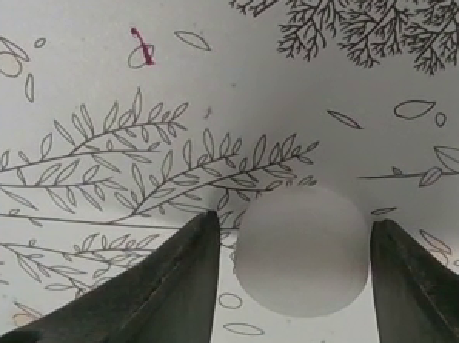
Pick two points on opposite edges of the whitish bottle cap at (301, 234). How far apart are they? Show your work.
Actual size ≈ 3.3 cm
Edge pixels: (301, 186), (301, 317)
Size in the image = 317 − 186 = 131 px
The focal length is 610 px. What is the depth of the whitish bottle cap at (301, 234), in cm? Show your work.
Depth = focal length × actual size ÷ size in the image = 610 × 3.3 ÷ 131 = 15.4 cm
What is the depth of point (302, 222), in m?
0.140
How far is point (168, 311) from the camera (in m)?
0.092
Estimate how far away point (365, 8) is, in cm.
12.0
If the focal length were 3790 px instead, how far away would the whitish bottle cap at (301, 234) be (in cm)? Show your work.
Depth = focal length × actual size ÷ size in the image = 3790 × 3.3 ÷ 131 = 95.5 cm
